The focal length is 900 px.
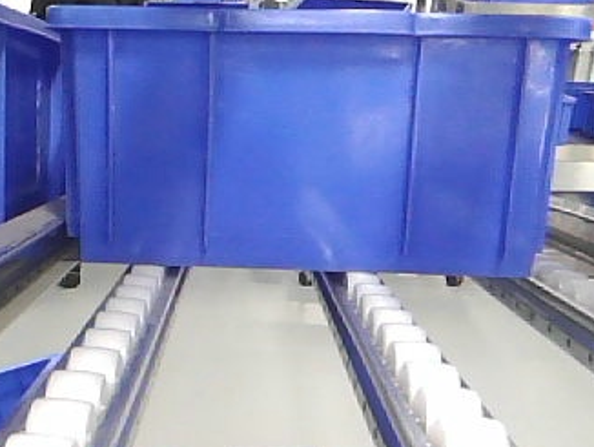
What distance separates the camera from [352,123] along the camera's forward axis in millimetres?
611

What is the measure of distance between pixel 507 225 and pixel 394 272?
8.0cm

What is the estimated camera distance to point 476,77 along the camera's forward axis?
0.610m

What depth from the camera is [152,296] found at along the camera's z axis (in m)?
0.540

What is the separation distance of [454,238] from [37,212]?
0.314 m

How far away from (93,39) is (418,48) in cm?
21.0

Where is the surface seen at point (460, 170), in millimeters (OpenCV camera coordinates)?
(108, -35, 623)

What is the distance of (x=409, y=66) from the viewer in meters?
0.606

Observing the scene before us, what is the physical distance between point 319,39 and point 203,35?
0.247 feet

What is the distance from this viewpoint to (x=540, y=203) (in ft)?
2.079

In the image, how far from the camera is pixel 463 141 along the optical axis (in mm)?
619

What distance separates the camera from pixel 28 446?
0.988ft

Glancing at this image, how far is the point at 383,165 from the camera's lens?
2.029ft

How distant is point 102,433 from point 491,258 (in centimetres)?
35.8

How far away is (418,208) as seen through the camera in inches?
24.60

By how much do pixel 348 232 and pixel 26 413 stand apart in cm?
32.5

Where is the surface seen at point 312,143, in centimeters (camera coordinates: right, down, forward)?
(1.0, -5.3, 61.2)

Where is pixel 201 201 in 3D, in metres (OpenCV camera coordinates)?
(-0.065, -0.015, 0.613)
